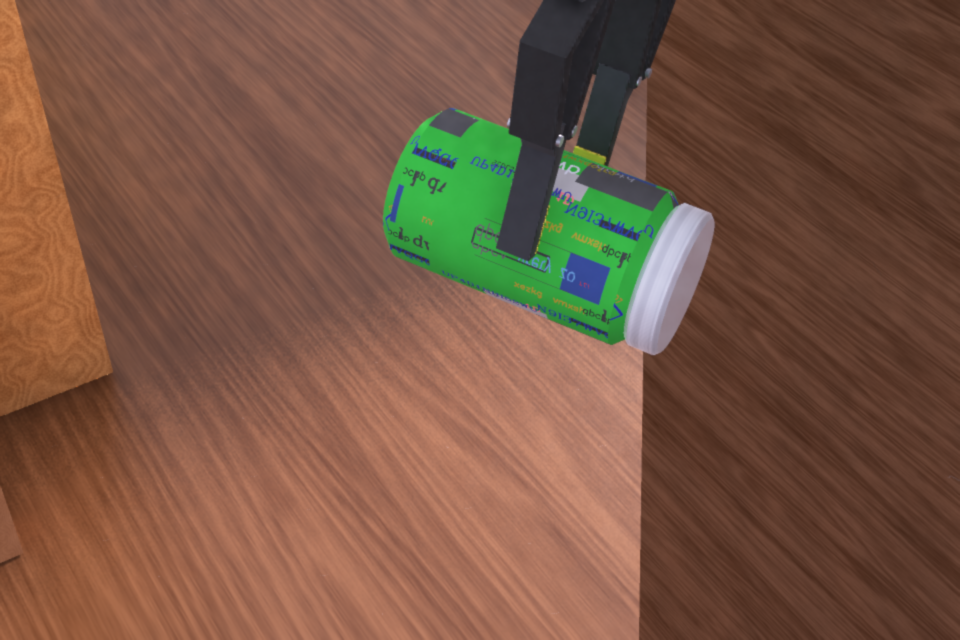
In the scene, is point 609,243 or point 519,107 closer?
point 519,107

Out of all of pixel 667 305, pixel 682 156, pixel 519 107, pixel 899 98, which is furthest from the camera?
pixel 682 156

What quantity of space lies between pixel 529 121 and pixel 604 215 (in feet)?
0.21

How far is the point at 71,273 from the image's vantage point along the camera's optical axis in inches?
75.29

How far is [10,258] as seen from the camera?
185.8cm

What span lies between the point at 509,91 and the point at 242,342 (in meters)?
0.68

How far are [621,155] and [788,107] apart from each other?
1.51 meters

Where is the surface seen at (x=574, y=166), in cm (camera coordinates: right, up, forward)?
(3.9, 6.3, 65.9)

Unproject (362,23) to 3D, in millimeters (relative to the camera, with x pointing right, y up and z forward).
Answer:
(-197, 498, 2692)

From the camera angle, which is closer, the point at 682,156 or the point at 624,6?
the point at 624,6

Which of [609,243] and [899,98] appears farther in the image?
[899,98]

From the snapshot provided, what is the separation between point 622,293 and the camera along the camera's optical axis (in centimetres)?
64.1

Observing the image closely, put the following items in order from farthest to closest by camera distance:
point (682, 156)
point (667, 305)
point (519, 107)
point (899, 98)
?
point (682, 156) > point (899, 98) > point (667, 305) > point (519, 107)

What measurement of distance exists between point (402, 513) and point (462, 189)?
1193 mm

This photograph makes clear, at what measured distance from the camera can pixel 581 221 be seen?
643 mm

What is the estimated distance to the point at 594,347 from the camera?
2.02 meters

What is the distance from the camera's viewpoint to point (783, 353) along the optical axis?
935 millimetres

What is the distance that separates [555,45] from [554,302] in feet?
0.41

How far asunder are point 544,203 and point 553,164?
0.057 feet

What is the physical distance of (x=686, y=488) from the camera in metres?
1.11

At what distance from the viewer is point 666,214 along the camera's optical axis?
649 mm

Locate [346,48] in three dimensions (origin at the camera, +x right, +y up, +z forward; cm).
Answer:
(-21.9, 44.5, 263.0)

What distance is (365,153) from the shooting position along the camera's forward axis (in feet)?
7.83
